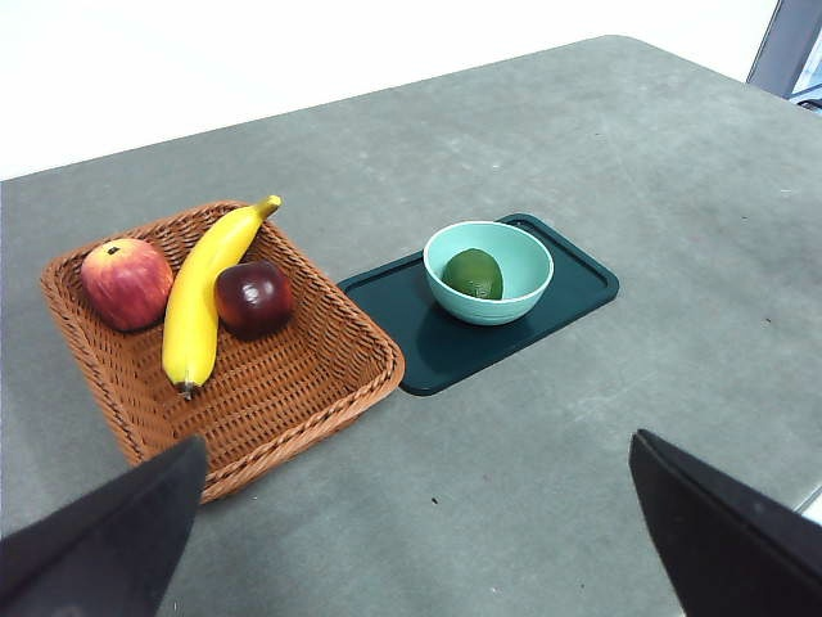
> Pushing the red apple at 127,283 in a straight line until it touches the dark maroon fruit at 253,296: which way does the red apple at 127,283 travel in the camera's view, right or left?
Right
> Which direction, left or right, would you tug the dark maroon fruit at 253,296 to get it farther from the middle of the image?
Left
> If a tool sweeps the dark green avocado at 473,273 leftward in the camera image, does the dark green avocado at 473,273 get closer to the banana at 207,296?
Yes
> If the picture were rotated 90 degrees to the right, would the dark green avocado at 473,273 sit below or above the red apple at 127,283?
Below
